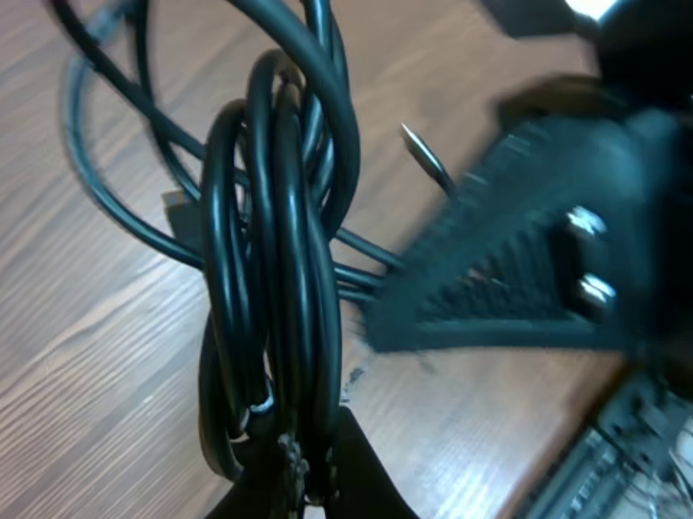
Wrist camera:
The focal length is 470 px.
Distance, the surface at (452, 36) to the surface at (225, 42)?
Roughly 237 millimetres

Compute the norm of the vector from the surface at (430, 335) to the surface at (142, 434).
Roughly 308 millimetres

Straight-line distance, the surface at (609, 254) to the surface at (185, 46)?
Roughly 428 millimetres

Tell me how far into the scene the surface at (399, 381) sits, measured from the camera.
Roughly 410 millimetres

Find the distance between the surface at (430, 335) and the camera.
Roughly 136 millimetres

Is the separation between the surface at (452, 36) and the camera under 300 millimetres? (yes/no)
No

